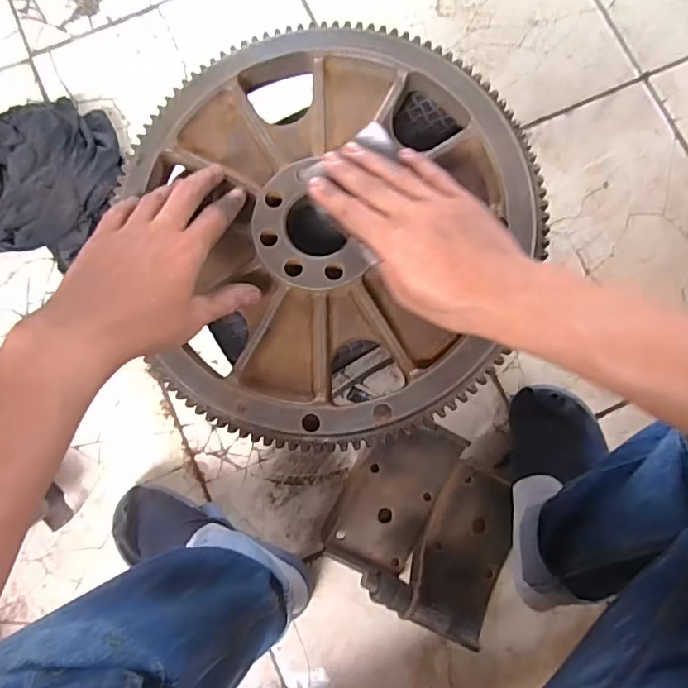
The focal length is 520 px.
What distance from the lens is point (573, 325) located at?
28.4 cm

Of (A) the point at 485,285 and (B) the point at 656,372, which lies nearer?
(B) the point at 656,372

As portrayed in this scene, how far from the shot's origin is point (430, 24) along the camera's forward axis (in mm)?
764

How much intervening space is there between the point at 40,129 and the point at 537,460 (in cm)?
78.0

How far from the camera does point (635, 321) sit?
0.872 feet

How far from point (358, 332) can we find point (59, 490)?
1.587 feet

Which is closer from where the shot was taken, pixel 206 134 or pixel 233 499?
pixel 206 134

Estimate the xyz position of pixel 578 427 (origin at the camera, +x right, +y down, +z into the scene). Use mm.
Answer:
(280, 100, 622)

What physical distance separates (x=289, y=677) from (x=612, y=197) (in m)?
0.757

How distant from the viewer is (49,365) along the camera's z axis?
0.842 ft

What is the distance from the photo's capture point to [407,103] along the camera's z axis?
433mm

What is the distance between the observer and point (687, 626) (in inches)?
12.57

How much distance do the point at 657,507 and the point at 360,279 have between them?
10.89 inches

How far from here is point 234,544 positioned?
20.97 inches

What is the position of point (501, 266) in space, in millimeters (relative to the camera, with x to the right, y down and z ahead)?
(92, -45, 304)

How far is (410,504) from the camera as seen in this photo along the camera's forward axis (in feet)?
2.152

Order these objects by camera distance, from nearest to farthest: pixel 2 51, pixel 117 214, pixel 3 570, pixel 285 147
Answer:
pixel 3 570 → pixel 117 214 → pixel 285 147 → pixel 2 51

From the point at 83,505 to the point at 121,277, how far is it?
0.477 m

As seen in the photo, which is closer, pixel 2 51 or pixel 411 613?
pixel 411 613

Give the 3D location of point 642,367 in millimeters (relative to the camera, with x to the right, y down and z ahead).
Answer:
(151, 12, 262)

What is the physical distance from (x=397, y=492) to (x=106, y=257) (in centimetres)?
47.0

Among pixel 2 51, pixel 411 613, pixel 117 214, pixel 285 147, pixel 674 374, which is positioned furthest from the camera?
pixel 2 51

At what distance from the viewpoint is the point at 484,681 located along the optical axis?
632 millimetres
